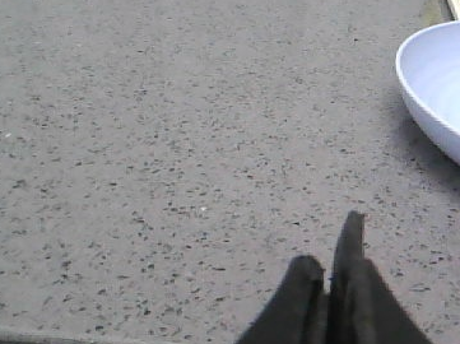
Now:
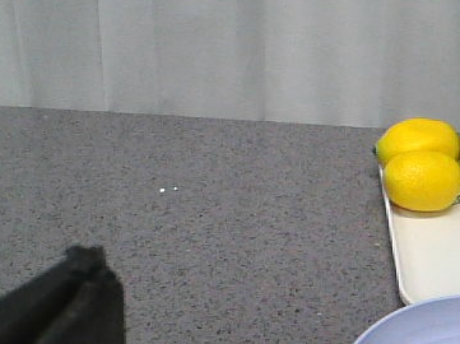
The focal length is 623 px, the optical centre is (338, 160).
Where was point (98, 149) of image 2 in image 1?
out of view
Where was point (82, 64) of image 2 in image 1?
out of view
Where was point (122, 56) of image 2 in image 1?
out of view
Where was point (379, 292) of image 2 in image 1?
hidden
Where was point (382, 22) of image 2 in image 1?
out of view
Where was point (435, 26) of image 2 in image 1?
out of view
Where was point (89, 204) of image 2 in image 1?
out of view
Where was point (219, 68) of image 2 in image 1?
out of view
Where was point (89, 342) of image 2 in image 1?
on the gripper
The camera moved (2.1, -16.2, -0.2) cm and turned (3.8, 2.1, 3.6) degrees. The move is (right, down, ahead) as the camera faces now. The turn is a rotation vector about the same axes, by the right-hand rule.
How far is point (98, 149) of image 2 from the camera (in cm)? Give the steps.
In image 1: out of view, so can't triangulate
Depth ≈ 64.9 cm
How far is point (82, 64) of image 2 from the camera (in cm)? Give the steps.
In image 1: out of view, so can't triangulate
Depth ≈ 70.8 cm
